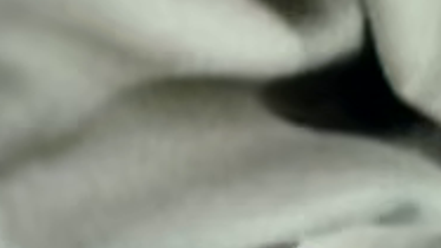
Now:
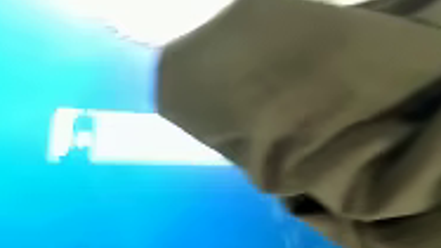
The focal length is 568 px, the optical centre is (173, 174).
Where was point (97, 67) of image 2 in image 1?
out of view
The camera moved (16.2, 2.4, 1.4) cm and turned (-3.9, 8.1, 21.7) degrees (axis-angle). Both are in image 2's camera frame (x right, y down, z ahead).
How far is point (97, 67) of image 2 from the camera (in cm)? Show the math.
Same point in image 1: out of view, so can't triangulate
Estimated depth ≈ 20.6 cm
